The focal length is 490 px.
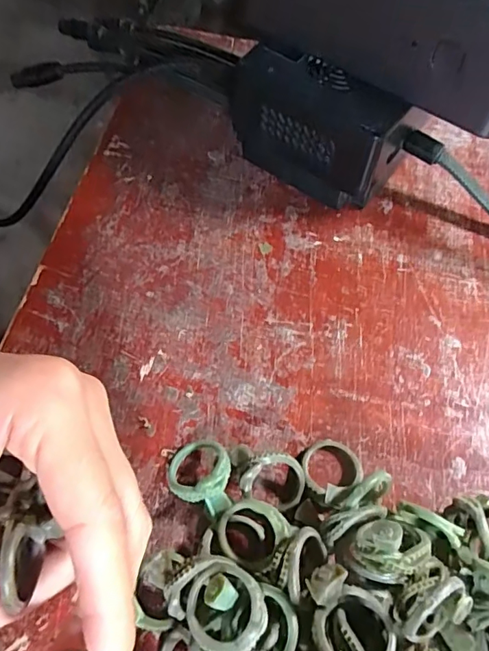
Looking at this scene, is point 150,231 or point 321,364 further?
point 150,231

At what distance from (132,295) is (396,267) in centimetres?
12.3

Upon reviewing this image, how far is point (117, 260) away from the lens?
0.226 m

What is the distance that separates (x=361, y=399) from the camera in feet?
0.650

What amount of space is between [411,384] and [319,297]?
0.180 feet

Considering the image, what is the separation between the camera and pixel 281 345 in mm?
209

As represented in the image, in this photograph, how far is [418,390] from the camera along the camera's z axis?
200 mm

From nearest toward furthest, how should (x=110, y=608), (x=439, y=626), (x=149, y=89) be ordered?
(x=110, y=608), (x=439, y=626), (x=149, y=89)

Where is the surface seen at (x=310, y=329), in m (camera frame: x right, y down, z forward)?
(0.029, 0.002, 0.212)

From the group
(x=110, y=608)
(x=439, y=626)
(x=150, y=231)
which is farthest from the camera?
(x=150, y=231)

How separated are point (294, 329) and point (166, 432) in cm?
7.0

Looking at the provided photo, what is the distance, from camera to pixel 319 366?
20.4cm

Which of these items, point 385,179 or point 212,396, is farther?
point 385,179

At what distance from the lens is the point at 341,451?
0.185 meters

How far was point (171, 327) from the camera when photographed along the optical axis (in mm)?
211

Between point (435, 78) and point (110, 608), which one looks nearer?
point (110, 608)

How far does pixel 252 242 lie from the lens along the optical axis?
0.769 ft

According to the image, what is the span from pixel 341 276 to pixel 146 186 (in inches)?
4.26

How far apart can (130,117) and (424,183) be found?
165 mm

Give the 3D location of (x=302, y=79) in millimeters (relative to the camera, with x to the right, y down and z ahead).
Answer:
(26, -109, 221)

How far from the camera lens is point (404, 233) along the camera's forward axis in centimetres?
24.0

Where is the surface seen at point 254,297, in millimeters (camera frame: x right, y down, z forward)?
(4, -12, 220)

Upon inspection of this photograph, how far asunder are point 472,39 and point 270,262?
4.46 inches
